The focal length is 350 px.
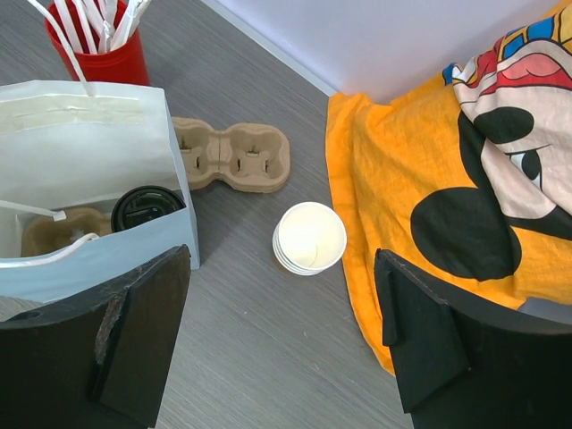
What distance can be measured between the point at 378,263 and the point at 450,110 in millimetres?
377

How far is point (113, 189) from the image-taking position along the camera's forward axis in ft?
1.508

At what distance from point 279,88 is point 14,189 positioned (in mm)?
445

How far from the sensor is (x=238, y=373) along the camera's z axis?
1.605 ft

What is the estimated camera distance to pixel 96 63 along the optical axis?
435 mm

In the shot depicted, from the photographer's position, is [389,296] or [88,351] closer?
[88,351]

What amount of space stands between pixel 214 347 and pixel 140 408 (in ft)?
1.374

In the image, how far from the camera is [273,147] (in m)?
0.561

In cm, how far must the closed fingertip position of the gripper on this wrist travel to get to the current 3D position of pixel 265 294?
39.7

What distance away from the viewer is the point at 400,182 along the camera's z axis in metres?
0.492

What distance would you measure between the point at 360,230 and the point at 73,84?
1.448 ft

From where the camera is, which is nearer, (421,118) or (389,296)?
(389,296)

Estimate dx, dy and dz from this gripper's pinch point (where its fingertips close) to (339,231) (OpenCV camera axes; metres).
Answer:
(0.069, 0.005, 0.297)

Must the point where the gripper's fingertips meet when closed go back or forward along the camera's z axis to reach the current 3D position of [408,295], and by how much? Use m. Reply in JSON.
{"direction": "back", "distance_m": 0.042}

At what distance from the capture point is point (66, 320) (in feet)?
0.228

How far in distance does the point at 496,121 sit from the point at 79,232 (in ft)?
1.814

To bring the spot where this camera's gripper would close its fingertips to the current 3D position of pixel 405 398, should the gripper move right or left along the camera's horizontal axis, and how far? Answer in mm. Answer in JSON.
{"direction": "right", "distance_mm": 41}

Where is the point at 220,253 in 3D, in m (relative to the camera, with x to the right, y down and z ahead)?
(-0.103, 0.060, 0.536)

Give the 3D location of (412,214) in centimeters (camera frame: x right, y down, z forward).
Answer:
(17.2, 0.1, 48.1)

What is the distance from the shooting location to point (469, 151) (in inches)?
16.72

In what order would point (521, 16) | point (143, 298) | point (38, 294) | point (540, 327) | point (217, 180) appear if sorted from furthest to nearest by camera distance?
point (217, 180)
point (521, 16)
point (38, 294)
point (143, 298)
point (540, 327)

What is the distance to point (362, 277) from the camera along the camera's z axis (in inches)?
22.20

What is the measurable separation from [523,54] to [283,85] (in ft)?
1.296

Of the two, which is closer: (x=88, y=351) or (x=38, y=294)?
(x=88, y=351)

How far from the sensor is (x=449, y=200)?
443 millimetres

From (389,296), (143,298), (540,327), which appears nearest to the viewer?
(540,327)

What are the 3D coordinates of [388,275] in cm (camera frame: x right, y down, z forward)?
(3.7, 2.3, 12.9)
